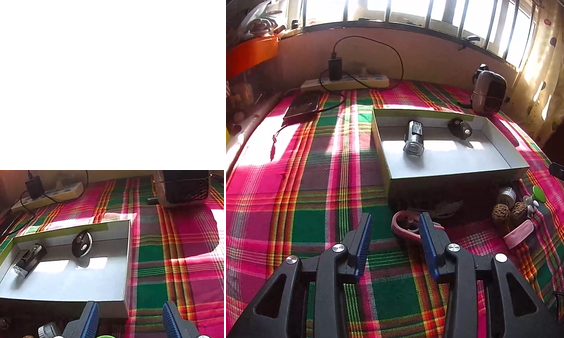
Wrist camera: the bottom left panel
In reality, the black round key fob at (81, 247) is 1.7 inches wide.
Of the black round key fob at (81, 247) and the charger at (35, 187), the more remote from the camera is the charger.
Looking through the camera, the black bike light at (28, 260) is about 10.6 inches away.
